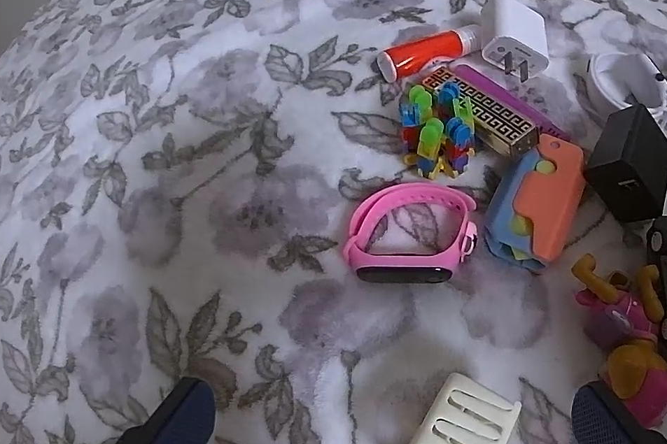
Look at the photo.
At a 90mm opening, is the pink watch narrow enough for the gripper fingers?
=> yes
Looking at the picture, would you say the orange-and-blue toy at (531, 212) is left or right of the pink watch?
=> right
